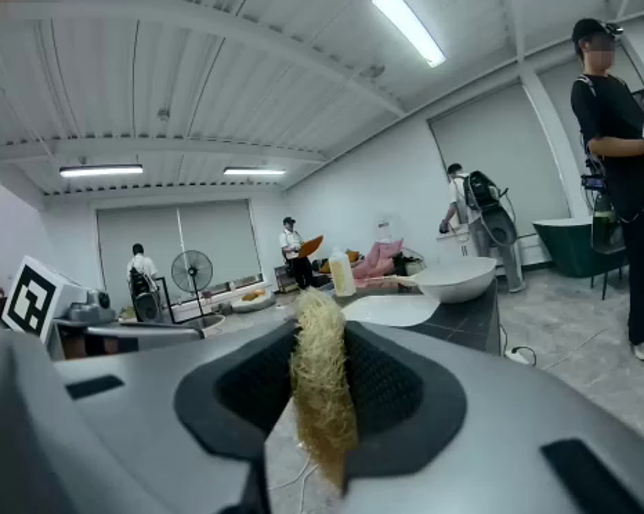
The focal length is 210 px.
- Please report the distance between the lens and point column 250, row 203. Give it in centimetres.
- It's 520.6cm away.
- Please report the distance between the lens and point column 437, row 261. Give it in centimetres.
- It's 319.3cm away.
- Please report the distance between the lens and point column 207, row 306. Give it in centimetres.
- It's 409.7cm away.
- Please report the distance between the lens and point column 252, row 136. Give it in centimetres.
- It's 289.8cm away.
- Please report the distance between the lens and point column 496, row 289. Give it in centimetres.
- It's 62.5cm away.
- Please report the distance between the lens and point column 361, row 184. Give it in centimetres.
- It's 393.0cm away.
